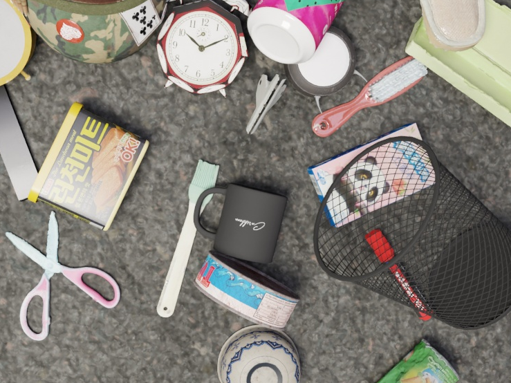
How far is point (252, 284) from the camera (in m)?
0.776
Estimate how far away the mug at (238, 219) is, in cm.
81.6
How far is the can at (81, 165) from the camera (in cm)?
78.7
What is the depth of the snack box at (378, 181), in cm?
84.8
